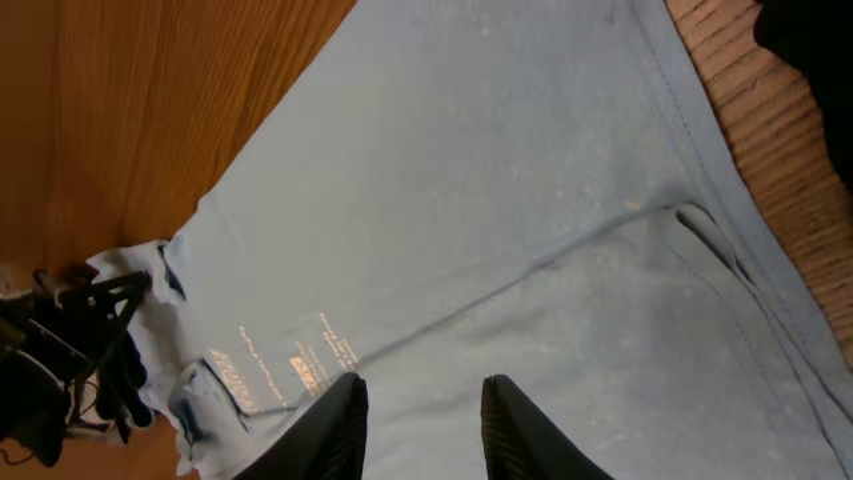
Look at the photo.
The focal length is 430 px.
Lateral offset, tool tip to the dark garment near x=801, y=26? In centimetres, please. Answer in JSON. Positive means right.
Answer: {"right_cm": 10.0}
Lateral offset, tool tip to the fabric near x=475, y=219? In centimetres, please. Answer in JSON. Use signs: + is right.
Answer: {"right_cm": 2.6}
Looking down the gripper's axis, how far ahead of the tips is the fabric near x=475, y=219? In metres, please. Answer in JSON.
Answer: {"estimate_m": 0.131}
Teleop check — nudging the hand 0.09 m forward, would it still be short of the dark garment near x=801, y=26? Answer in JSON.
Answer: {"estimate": false}
